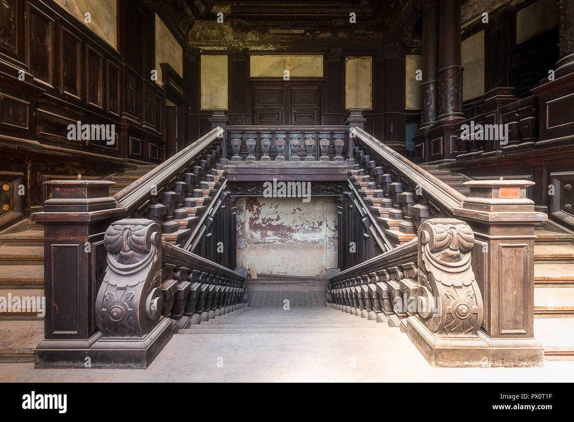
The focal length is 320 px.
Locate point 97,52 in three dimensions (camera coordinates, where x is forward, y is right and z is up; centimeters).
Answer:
(594, -356, 298)

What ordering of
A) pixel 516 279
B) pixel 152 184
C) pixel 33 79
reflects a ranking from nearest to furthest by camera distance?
1. pixel 516 279
2. pixel 152 184
3. pixel 33 79

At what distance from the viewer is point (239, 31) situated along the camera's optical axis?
10.9 meters

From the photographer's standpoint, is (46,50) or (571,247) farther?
(46,50)

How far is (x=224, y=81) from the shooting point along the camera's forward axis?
11.0 meters

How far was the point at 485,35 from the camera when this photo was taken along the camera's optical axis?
9.15 m

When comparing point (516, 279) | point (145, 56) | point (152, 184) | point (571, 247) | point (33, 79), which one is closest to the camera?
point (516, 279)

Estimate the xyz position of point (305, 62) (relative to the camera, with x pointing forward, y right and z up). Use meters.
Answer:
(11.13, 0.65, 5.23)

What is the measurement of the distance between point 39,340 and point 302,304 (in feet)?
18.0

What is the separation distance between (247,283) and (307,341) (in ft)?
18.6

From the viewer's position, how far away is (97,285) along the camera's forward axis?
1.86m

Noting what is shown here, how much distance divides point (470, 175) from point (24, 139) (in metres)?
6.90

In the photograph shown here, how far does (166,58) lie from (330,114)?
5.46m

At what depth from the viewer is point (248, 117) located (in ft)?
36.1

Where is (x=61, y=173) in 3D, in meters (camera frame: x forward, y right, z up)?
(4.76, -3.41, 0.56)

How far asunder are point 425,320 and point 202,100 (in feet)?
35.5

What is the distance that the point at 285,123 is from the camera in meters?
11.1

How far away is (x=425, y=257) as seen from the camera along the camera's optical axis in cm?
195

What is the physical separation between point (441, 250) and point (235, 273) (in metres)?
4.13

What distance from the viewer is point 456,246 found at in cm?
186

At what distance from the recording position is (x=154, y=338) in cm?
191

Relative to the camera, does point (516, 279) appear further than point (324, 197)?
No

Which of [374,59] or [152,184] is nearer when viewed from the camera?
[152,184]
